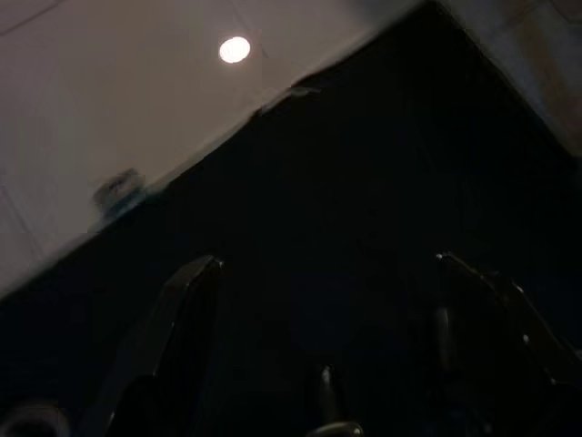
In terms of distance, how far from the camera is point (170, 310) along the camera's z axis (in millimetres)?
81

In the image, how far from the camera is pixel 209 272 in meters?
0.100

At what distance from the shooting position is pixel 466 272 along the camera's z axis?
0.315ft

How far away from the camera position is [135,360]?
0.232 feet

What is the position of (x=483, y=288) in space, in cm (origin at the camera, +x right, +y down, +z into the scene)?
(4.5, 1.7, 8.9)

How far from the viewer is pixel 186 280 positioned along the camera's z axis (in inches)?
3.61

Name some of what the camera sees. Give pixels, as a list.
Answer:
- small pale scrap [118,189]

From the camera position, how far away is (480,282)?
0.090 m

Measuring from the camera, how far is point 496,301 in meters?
0.083

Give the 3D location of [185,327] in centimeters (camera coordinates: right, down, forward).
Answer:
(-2.4, 2.4, 8.1)

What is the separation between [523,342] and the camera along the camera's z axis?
0.074 metres
